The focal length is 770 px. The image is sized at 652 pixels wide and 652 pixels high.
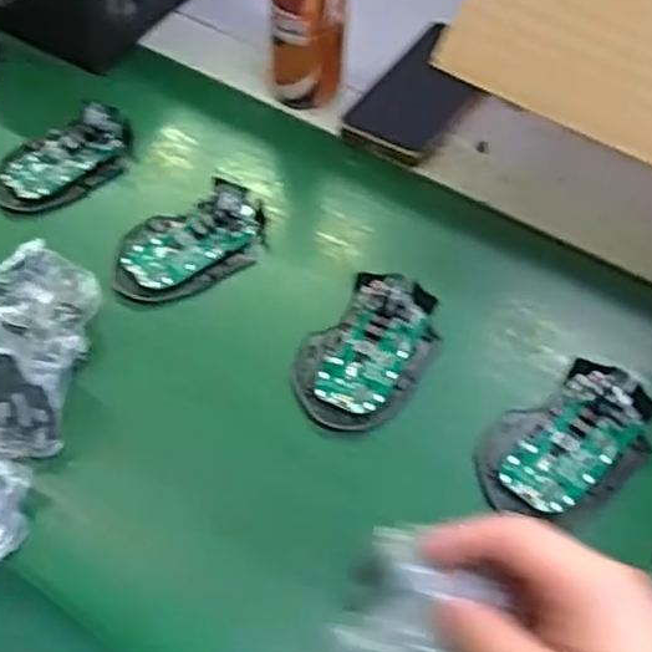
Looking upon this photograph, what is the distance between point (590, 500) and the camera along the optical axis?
449 millimetres

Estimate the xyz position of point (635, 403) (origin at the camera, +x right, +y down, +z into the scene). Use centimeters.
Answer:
(17.9, 5.1, 48.1)

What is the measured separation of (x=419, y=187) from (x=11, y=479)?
14.28 inches

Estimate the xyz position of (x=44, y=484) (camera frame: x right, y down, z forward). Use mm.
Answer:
(-173, 98, 448)

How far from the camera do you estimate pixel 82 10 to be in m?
0.625

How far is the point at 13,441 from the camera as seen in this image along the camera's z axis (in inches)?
17.62

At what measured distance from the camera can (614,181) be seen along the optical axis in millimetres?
604

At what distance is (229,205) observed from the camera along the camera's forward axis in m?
0.554

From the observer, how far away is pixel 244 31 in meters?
0.741

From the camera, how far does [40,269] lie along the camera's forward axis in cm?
50.8

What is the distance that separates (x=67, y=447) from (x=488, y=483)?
25.6 cm

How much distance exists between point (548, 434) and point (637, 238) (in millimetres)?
184

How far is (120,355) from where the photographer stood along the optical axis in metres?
0.511

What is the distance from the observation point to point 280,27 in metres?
0.606

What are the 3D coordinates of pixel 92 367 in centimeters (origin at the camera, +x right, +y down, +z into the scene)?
(-15.6, 3.0, 50.3)

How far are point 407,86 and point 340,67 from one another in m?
0.053
